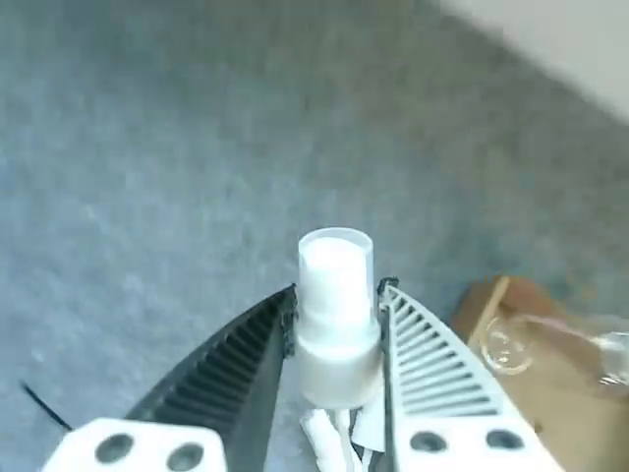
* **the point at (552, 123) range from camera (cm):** 30.6
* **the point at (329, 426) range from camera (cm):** 24.9
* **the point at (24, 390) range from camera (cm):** 24.9
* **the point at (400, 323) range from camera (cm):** 11.6
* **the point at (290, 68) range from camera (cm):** 28.7
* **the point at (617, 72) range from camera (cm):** 29.5
